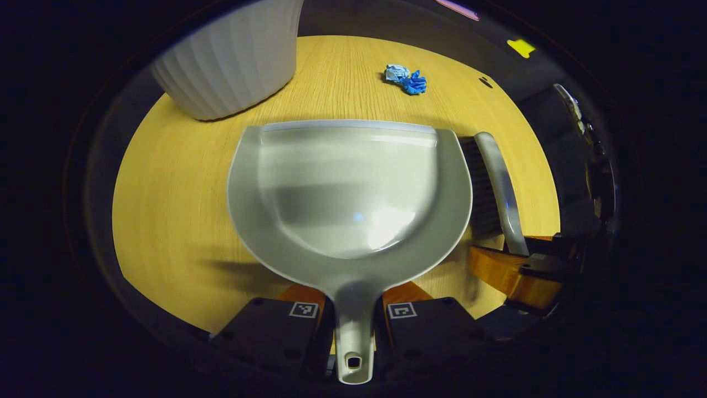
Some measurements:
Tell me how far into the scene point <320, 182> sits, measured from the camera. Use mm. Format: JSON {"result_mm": 146}
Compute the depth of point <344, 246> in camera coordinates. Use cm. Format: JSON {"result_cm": 13.9}
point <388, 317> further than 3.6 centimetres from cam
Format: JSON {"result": true}
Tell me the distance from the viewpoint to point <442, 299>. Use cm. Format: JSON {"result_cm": 7.1}
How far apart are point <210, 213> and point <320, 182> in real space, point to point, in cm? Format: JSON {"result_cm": 13.3}
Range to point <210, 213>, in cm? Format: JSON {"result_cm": 14.9}
